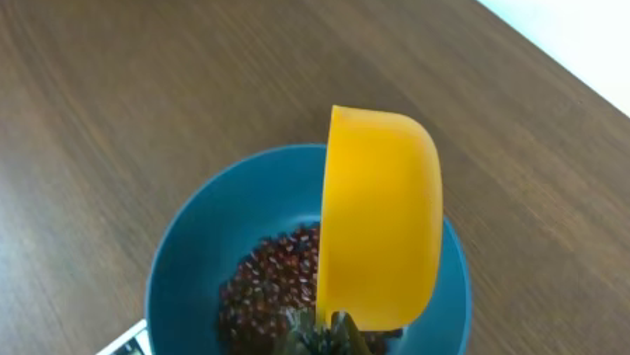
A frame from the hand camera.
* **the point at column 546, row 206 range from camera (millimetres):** 369
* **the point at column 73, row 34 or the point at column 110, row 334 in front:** point at column 110, row 334
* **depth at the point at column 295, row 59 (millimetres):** 446
